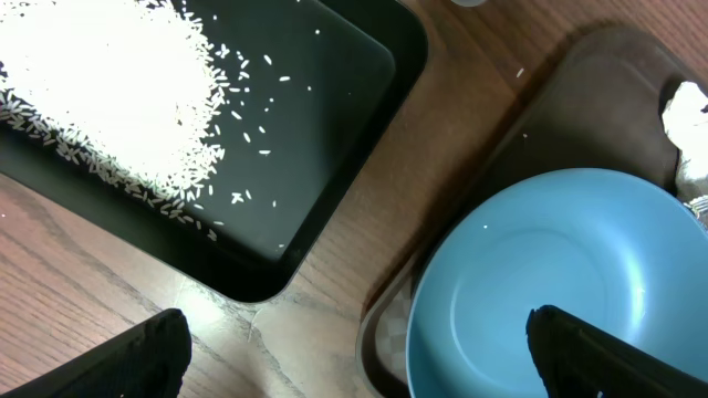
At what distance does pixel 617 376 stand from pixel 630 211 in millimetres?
210

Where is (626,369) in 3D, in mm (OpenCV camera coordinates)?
(46, 29, 61)

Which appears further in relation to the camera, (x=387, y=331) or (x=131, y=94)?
(x=387, y=331)

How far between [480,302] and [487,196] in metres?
0.074

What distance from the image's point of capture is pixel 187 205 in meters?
0.226

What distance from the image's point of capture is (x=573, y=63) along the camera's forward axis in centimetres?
24.0

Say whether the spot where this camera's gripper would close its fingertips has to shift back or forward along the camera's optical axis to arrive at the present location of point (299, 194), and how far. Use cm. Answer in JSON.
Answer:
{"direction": "forward", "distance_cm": 13.7}

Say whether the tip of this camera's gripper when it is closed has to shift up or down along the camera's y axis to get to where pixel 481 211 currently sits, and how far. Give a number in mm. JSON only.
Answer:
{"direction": "up", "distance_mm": 27}

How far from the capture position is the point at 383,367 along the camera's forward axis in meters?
0.251

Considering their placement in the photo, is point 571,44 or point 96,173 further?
point 571,44

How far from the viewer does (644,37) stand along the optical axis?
0.789 feet

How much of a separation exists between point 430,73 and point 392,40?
0.110 feet

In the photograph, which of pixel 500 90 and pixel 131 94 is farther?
pixel 500 90

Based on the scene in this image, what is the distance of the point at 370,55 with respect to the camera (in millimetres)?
228

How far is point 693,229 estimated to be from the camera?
0.212 meters

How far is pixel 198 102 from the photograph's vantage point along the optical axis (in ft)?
0.727

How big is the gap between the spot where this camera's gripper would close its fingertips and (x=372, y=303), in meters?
0.157

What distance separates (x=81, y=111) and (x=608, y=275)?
36.6 centimetres

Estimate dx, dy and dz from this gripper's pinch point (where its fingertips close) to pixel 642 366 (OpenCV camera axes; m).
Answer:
(0.051, -0.004, -0.033)

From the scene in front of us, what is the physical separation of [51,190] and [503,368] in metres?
0.305

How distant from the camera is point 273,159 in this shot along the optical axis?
22.9 centimetres

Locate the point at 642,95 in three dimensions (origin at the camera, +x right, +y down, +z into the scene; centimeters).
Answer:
(19.8, -7.3, 24.7)

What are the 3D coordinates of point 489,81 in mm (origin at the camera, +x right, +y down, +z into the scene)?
(89, -80, 240)

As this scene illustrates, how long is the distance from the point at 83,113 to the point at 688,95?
38.5 cm

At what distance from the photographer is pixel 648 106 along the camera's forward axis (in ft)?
0.814
